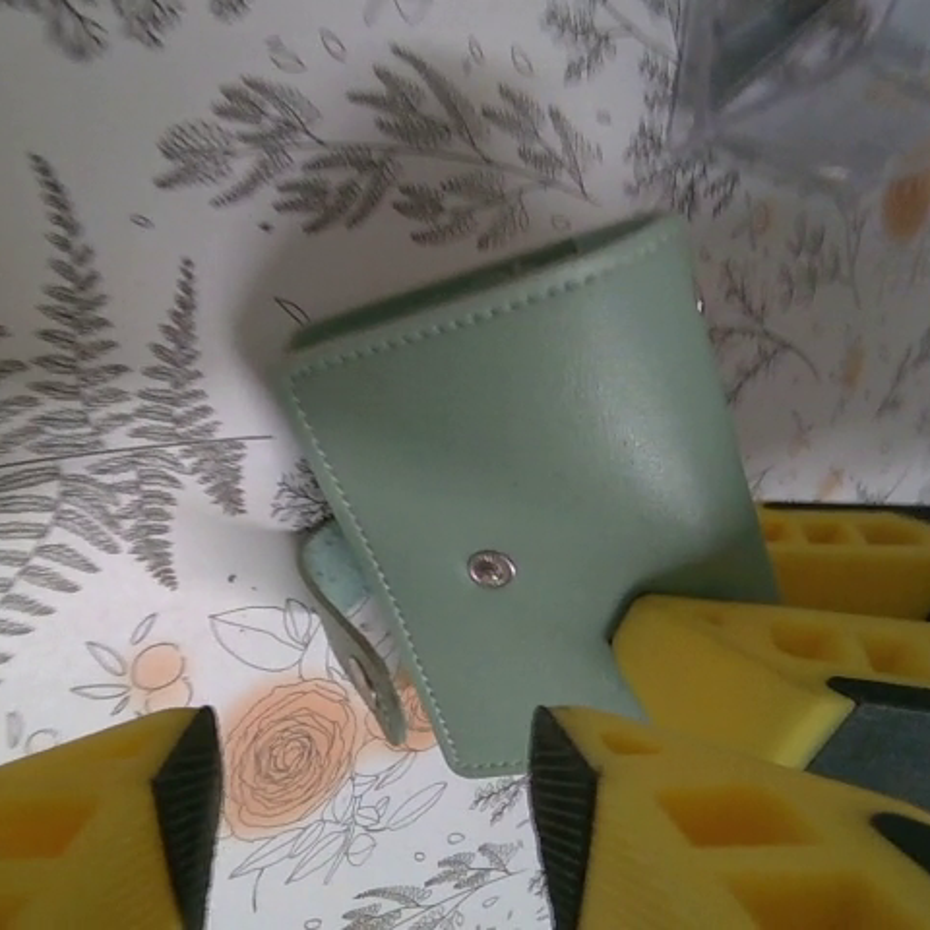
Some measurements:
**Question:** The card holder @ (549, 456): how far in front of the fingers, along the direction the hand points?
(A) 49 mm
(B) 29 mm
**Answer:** (A)

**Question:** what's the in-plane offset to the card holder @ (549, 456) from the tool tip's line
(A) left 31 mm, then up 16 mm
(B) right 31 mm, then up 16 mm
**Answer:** (B)

